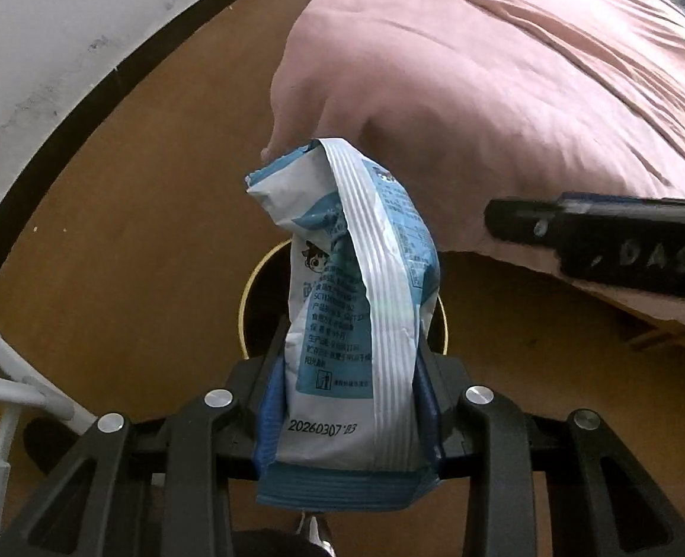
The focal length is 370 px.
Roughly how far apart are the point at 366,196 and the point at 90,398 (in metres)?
0.66

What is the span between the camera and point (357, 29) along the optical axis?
31.8cm

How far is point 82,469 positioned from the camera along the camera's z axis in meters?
0.05

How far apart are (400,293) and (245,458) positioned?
0.192 ft

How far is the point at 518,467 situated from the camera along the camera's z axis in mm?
55

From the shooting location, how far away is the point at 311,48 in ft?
1.04

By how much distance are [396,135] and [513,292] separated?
0.57 metres

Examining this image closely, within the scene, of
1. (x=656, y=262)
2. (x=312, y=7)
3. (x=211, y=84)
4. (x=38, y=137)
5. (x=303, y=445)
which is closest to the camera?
(x=656, y=262)

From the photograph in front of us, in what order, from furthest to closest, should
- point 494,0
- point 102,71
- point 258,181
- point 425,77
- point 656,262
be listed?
1. point 102,71
2. point 494,0
3. point 425,77
4. point 258,181
5. point 656,262

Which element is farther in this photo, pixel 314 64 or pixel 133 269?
pixel 133 269

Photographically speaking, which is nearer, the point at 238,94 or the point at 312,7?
the point at 312,7

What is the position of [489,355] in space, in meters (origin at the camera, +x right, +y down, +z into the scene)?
(0.298, 0.162, 0.690)

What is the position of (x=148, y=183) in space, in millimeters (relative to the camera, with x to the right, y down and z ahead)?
(-418, -194, 683)

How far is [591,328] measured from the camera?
2.500 ft

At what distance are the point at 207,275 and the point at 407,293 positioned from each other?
606 mm

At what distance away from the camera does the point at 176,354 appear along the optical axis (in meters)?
0.58

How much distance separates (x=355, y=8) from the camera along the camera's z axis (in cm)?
35.5

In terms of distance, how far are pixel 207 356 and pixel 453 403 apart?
0.59 metres

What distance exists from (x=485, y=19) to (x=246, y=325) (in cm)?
57.4

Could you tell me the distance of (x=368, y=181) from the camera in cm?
12.1

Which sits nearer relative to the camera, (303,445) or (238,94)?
(303,445)

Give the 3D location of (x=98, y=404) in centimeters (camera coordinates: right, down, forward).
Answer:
(-43.5, 23.8, 51.9)

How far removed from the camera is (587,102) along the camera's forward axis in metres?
0.42
